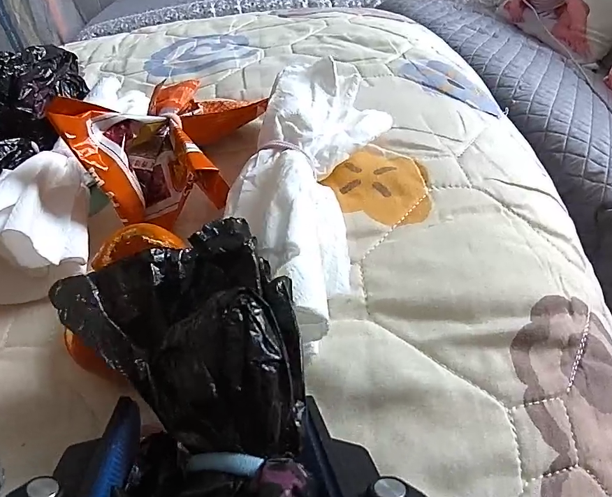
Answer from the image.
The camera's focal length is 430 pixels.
Question: Can you tell how far the point at [190, 214] is from the camera?
Answer: approximately 0.200 meters

Question: At what distance from the camera does the point at [254, 445] appear?
Answer: approximately 0.091 meters

Question: The point at [270, 292] and the point at [190, 214]: distance?
Answer: approximately 0.105 meters

